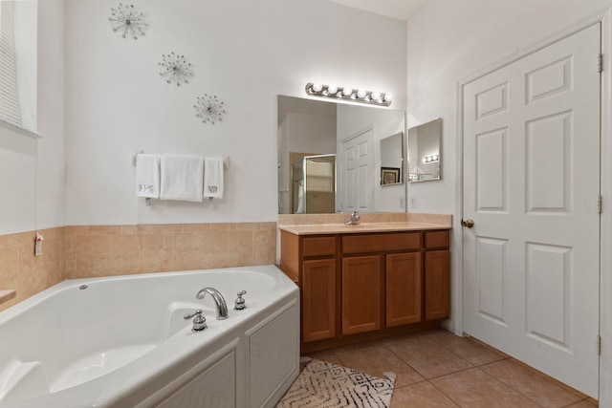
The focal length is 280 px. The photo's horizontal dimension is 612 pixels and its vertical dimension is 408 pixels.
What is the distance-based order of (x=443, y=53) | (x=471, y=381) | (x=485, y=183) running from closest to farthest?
(x=471, y=381) < (x=485, y=183) < (x=443, y=53)

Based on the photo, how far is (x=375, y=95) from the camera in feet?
8.61

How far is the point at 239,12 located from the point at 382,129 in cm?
159

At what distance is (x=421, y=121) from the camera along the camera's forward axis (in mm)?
2588

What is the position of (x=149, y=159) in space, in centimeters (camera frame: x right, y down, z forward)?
(-111, -32, 196)

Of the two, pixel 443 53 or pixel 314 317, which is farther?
pixel 443 53

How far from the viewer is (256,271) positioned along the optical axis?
2.04 metres

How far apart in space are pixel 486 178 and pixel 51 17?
306 centimetres

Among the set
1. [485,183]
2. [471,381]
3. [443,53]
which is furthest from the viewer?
[443,53]

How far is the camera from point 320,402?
1.45 meters

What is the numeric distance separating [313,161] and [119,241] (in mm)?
1607

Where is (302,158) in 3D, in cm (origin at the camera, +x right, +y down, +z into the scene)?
(-3, -40, 239)

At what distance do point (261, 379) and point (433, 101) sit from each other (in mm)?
2481

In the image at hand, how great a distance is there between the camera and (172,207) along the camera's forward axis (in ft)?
6.86

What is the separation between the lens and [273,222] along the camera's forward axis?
2.32m

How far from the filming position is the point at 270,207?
2320 mm

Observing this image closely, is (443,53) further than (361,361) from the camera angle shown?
Yes

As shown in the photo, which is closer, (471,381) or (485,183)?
(471,381)

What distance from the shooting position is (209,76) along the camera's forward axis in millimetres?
2160

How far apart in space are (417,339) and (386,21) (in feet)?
9.51

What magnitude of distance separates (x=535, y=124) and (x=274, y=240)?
195 cm

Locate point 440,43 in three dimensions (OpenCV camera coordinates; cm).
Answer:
(116, -139, 239)

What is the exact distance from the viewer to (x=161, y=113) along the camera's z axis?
2051 mm
